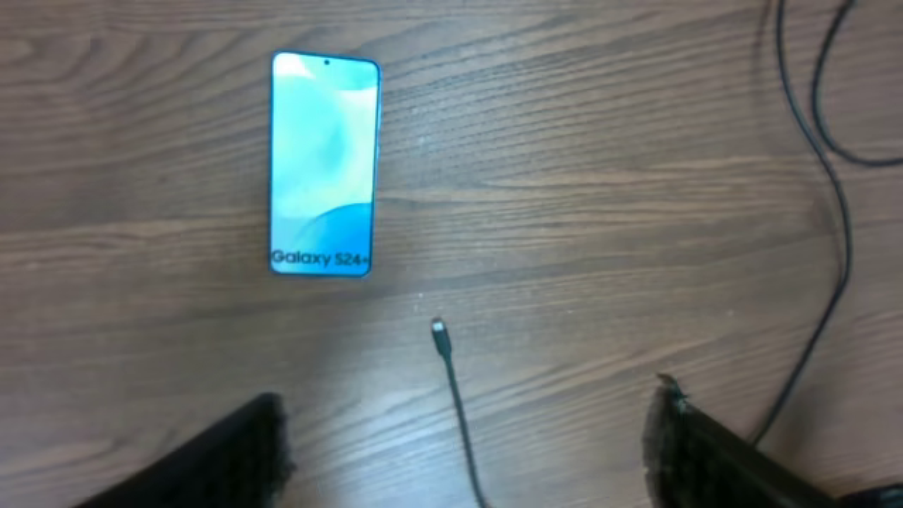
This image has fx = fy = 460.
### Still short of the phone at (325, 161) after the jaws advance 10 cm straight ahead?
yes

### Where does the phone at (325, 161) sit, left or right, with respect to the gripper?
left

